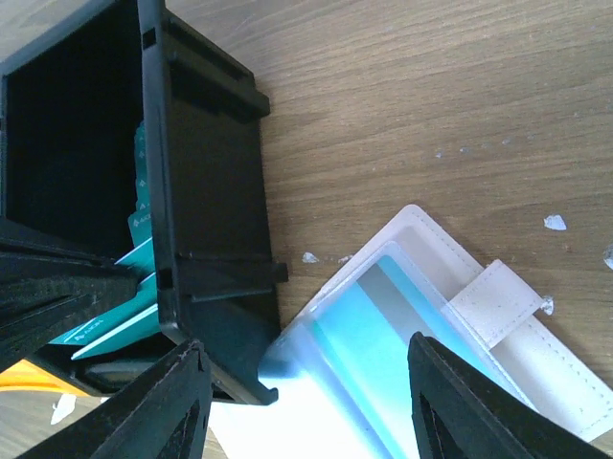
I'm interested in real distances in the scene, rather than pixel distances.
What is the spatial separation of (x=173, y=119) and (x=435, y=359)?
124 mm

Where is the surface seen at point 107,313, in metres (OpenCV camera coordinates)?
(-0.084, 0.035, 0.157)

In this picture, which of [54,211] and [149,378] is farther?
[54,211]

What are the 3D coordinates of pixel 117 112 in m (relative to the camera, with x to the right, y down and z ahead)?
(-0.116, -0.072, 0.226)

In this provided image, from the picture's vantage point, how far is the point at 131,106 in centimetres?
22.5

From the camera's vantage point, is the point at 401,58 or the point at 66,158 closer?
the point at 401,58

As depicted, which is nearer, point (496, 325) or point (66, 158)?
point (496, 325)

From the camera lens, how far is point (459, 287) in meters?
0.15

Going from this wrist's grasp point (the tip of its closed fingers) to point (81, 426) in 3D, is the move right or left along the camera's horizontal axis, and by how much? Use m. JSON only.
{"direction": "left", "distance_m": 0.035}

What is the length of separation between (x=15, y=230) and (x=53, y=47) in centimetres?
10.7

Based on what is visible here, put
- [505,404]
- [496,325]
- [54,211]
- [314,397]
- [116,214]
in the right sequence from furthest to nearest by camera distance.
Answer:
[116,214] → [54,211] → [314,397] → [496,325] → [505,404]

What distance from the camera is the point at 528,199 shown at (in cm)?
14.5

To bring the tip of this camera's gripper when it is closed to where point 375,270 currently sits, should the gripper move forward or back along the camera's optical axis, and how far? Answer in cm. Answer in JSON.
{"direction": "forward", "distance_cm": 6.2}

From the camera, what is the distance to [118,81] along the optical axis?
8.09 inches

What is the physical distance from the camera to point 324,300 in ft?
0.57

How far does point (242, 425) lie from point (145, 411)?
0.14 m

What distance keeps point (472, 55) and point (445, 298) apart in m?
0.10

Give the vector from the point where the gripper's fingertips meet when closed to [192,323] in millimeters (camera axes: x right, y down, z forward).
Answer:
(-40, -1, 34)

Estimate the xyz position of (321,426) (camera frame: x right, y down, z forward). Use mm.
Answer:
(6, 88, 168)

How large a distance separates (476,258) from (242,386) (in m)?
0.11

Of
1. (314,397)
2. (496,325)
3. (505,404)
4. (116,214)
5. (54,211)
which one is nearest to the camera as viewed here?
(505,404)

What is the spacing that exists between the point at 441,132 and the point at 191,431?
0.14 m

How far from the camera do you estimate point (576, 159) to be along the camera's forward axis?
0.14 meters

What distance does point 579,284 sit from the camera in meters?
0.14

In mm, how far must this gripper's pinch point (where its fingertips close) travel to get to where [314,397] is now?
86

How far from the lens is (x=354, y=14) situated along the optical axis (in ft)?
0.61

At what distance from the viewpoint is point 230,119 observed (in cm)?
18.4
